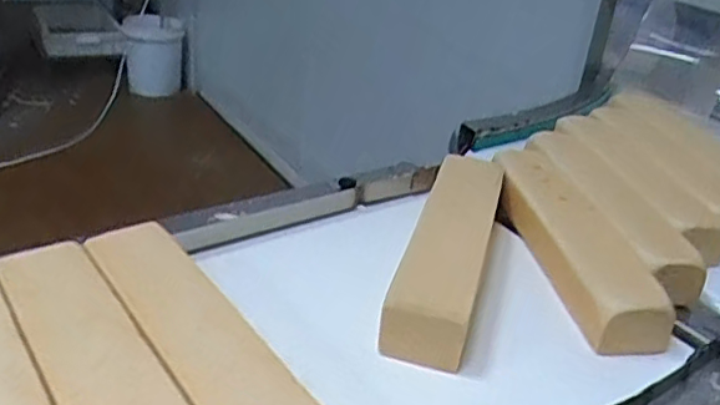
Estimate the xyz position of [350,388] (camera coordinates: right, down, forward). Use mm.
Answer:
(-8, 166, 624)

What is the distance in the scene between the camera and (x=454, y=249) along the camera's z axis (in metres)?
0.725

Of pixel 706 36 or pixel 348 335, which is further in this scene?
pixel 706 36

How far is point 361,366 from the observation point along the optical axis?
63.6 cm

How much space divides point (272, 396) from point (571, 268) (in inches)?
14.79

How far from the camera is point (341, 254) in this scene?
74.6cm

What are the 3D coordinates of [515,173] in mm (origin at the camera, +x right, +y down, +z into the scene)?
(197, -36, 883)

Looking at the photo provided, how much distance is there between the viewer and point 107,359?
0.523m

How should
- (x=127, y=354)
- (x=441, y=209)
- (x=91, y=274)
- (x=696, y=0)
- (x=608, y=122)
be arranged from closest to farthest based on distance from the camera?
(x=127, y=354), (x=91, y=274), (x=441, y=209), (x=608, y=122), (x=696, y=0)

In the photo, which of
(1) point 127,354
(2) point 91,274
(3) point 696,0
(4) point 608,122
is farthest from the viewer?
(3) point 696,0

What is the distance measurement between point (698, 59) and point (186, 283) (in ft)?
4.393

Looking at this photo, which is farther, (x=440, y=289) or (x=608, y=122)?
(x=608, y=122)

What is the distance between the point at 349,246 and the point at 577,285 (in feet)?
0.797

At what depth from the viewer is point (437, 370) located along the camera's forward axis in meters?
0.627

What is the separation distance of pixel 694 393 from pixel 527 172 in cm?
35.1

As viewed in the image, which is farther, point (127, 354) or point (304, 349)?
point (304, 349)

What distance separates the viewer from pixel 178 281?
0.607 metres

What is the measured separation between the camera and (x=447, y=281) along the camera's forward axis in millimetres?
661

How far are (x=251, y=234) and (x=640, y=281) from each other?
415 mm

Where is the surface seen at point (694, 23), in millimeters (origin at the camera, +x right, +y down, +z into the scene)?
(758, -406, 1579)

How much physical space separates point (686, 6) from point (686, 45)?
9.5 cm

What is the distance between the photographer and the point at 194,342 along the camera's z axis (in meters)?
0.545

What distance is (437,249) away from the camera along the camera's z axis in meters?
0.705
